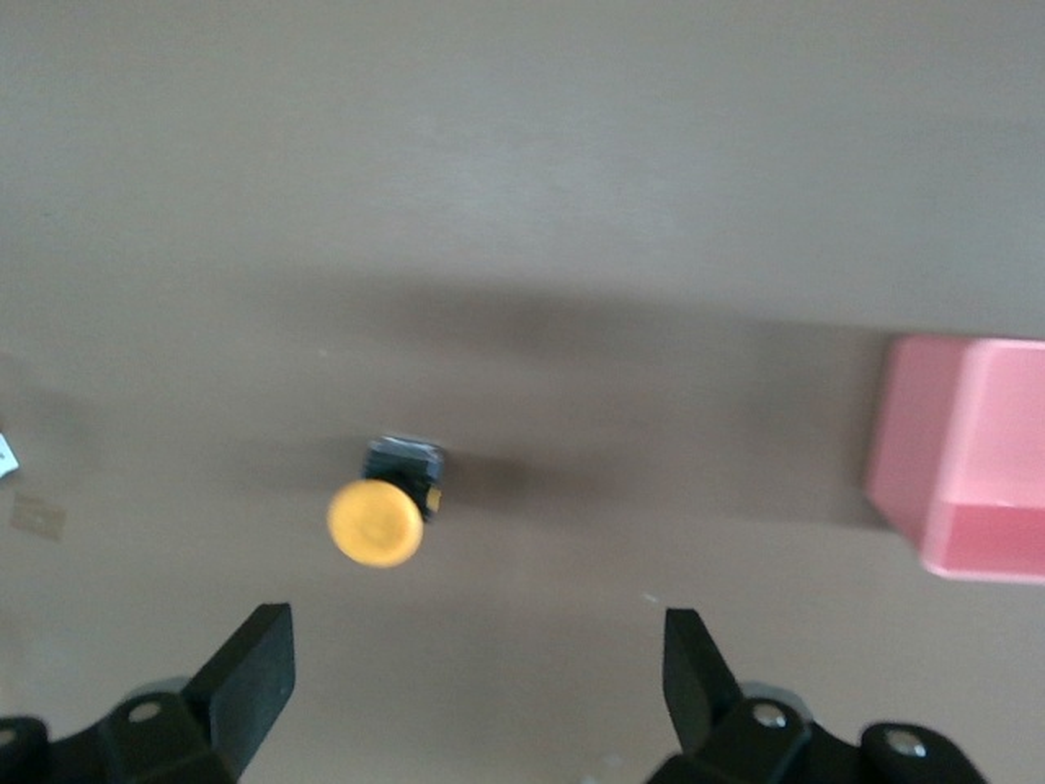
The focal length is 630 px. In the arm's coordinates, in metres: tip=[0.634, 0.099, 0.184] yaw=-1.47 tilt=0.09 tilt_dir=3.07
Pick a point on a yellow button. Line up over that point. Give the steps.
Yellow button: at (376, 521)
Going straight down, the gripper lands at: (508, 435)
Offset right in the image ≈ -0.054 m
Offset up in the image ≈ -0.017 m
Image right, in the arm's axes = (cos(yaw), sin(yaw)) = (cos(-1.47), sin(-1.47)) = (0.101, -0.995)
Image up, in the arm's axes = (-sin(yaw), cos(yaw)) = (0.995, 0.101)
Move = offset right · image right + offset up · image up = -0.054 · (0.101, -0.995) + (-0.017) · (0.995, 0.101) = (-0.022, 0.052) m
Target = tip + move = (0.634, 0.099) + (-0.022, 0.052) = (0.612, 0.151) m
Length of the move = √((-0.022)² + 0.052²) = 0.056 m
Lined up before moving (within 0.02 m)? 0.056 ≥ 0.02, so no
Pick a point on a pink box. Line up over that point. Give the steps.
Pink box: at (952, 453)
Going straight down, the gripper lands at: (508, 435)
Offset right in the image ≈ 0.201 m
Offset up in the image ≈ 0.007 m, ignoring height (the point only appears below the landing spot because of the viewpoint)
Image right, in the arm's axes = (cos(yaw), sin(yaw)) = (cos(-1.47), sin(-1.47)) = (0.101, -0.995)
Image up, in the arm's axes = (-sin(yaw), cos(yaw)) = (0.995, 0.101)
Move = offset right · image right + offset up · image up = 0.201 · (0.101, -0.995) + 0.007 · (0.995, 0.101) = (0.027, -0.199) m
Target = tip + move = (0.634, 0.099) + (0.027, -0.199) = (0.661, -0.100) m
Length of the move = √(0.027² + (-0.199)²) = 0.201 m
Lined up before moving (within 0.02 m)? 0.201 ≥ 0.02, so no
